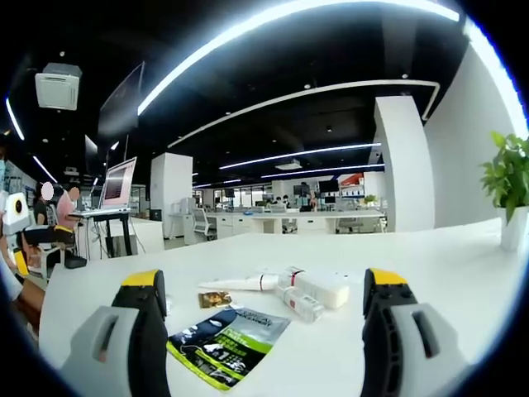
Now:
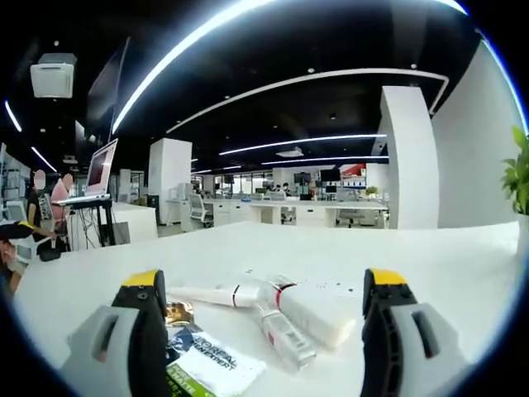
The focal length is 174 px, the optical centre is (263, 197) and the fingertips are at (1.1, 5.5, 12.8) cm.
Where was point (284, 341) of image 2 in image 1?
[302, 302]
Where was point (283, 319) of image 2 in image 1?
[299, 291]
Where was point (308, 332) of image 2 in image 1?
[316, 299]
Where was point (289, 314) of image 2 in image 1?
[301, 289]
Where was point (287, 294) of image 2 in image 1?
[299, 277]
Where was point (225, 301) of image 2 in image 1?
[253, 287]
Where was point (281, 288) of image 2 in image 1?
[294, 273]
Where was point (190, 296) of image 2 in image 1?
[223, 287]
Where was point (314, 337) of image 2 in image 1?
[321, 301]
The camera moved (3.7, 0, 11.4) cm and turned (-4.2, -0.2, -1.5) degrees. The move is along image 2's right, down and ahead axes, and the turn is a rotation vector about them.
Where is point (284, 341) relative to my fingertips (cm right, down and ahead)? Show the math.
Same point in image 1: (302, 302)
Lens distortion: too large to triangulate
Depth ≈ 13.9 cm
Right of the camera ≈ 2.3 cm
Down from the camera ≈ 15.5 cm
Offset = (right, down, depth) − fingertips = (2.3, 15.5, 13.9) − (1.1, 5.5, 12.8) = (1.2, 10.0, 1.1) cm
Between the fingers? no
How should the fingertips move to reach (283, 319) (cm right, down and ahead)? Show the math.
Same point in image 1: (299, 291)
Lens distortion: too large to triangulate
Depth ≈ 17.5 cm
Right of the camera ≈ 2.5 cm
Down from the camera ≈ 15.0 cm
Offset = (right, down, depth) − fingertips = (2.5, 15.0, 17.5) − (1.1, 5.5, 12.8) = (1.4, 9.5, 4.7) cm
Between the fingers? no
